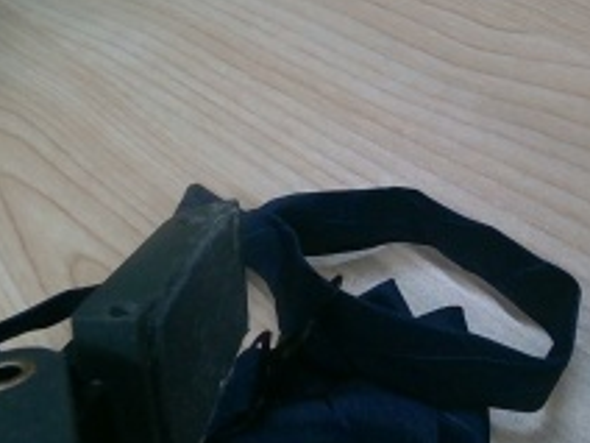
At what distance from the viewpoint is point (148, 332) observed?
70 millimetres

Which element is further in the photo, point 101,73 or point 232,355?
point 101,73

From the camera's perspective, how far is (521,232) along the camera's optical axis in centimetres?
12.8

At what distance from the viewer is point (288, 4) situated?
0.681 ft

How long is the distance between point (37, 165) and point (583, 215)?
15.6 centimetres

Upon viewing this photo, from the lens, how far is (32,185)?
190mm

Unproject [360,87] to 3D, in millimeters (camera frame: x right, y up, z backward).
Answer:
(19, 38, -172)

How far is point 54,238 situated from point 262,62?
78 millimetres

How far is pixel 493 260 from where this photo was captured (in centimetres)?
12.4

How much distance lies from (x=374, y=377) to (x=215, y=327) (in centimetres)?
3.4

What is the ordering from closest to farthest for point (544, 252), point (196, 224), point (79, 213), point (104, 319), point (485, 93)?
point (104, 319), point (196, 224), point (544, 252), point (485, 93), point (79, 213)

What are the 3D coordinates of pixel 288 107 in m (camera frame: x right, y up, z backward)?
(-0.001, 0.033, -0.176)

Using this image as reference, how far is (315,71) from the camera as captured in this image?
0.597ft

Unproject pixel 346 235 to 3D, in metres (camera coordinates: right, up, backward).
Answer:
(0.012, -0.003, -0.139)

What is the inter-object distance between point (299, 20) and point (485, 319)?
12.3 centimetres

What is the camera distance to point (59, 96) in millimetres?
214

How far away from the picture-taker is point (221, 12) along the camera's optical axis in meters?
0.216

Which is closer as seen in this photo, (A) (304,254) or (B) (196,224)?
(B) (196,224)

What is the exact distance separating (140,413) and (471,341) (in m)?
0.057

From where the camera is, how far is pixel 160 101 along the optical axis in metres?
0.196

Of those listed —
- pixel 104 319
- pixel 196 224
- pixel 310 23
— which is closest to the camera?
pixel 104 319

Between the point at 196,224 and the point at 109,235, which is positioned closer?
the point at 196,224

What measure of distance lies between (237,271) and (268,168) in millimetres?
67
